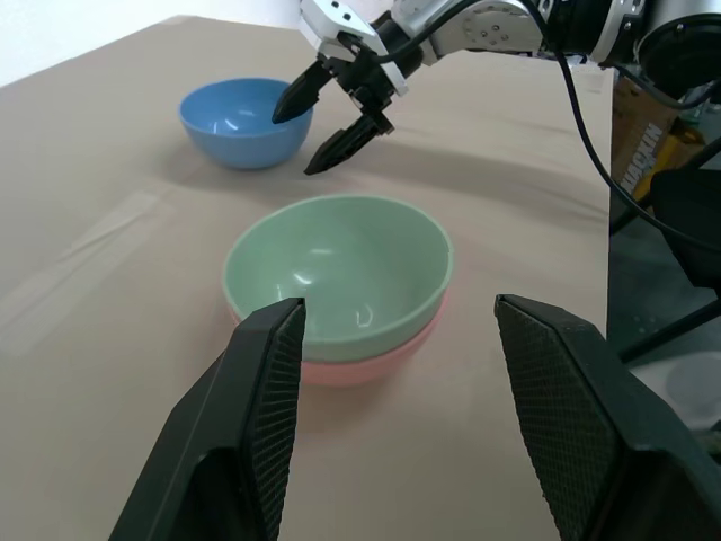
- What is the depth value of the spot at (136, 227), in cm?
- approximately 39.0 centimeters
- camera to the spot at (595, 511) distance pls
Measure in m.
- approximately 0.063 meters
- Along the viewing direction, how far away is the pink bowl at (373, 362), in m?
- approximately 0.237 meters
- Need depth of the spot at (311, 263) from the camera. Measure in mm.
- approximately 322 millimeters
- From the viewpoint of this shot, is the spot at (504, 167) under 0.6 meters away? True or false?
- true
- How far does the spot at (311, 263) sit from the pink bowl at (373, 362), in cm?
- approximately 10.9 centimeters
